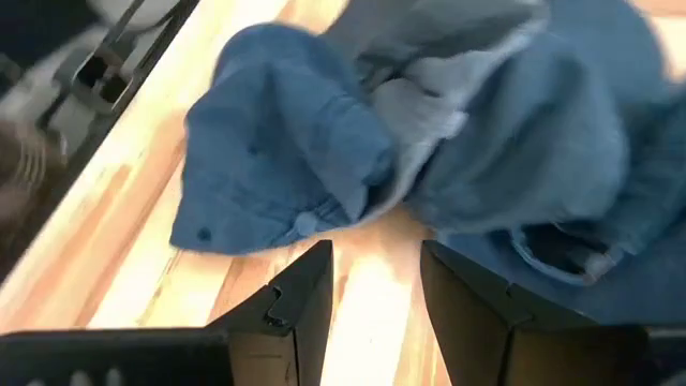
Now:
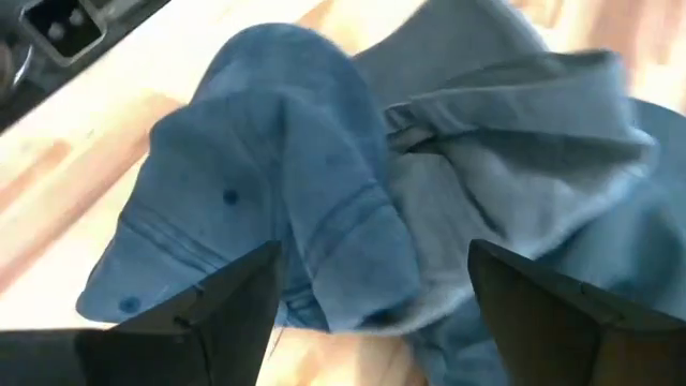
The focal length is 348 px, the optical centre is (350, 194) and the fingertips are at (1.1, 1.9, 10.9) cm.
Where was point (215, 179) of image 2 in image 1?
[237, 140]
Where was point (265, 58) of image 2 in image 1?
[250, 51]
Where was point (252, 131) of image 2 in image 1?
[254, 95]
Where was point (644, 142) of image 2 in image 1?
[531, 4]
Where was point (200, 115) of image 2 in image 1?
[215, 96]
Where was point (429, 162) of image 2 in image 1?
[393, 84]
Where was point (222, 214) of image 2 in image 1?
[250, 163]
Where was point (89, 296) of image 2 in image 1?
[176, 235]
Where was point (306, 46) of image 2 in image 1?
[279, 35]
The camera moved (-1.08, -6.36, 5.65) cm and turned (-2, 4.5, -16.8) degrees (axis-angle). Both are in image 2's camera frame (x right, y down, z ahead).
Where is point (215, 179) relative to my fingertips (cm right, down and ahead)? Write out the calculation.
Match in image 1: (237, 140)
Lens distortion: small
Corrected for the turn = (237, 140) rotated by (2, -4.5, 16.8) degrees = (229, 90)
Shift in y = 90 - 179 = -89 px
Pixels from centre = 90 - 194 = -104 px
Depth = (focal length * move down - pixels from centre * move ahead) / shift = (348 * (-6.36) - (-104) * 5.65) / (-89) = (-2213.28 - (-587.6)) / (-89) = -1625.68 / (-89) = 18.3 cm
Right of the camera = (x - centre x) * depth / focal length = (215 - 350) * 18.3 / 348 = -7.1 cm
Down from the camera = (y - centre y) * depth / focal length = (179 - 194) * 18.3 / 348 = -0.8 cm
From the fingertips = (right, down, depth) - fingertips = (-7.1, -0.8, 18.3) - (1.1, 1.9, 10.9) = (-8.2, -2.7, 7.4) cm
Is that point where the fingertips would close? no
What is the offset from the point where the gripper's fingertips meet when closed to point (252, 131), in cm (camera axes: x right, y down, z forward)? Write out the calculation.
Match in image 1: (254, 95)
Lens distortion: small
Corrected for the turn = (254, 95) rotated by (2, -4.5, 16.8) degrees = (259, 51)
Shift in y = 51 - 131 = -80 px
Pixels from centre = 51 - 194 = -143 px
Depth = (focal length * move down - pixels from centre * move ahead) / shift = (348 * (-6.36) - (-143) * 5.65) / (-80) = (-2213.28 - (-807.95)) / (-80) = -1405.33 / (-80) = 17.6 cm
Right of the camera = (x - centre x) * depth / focal length = (252 - 350) * 17.6 / 348 = -5.0 cm
Down from the camera = (y - centre y) * depth / focal length = (131 - 194) * 17.6 / 348 = -3.2 cm
From the fingertips = (right, down, depth) - fingertips = (-5.0, -3.2, 17.6) - (1.1, 1.9, 10.9) = (-6.1, -5.1, 6.7) cm
Is that point where the fingertips would close? no
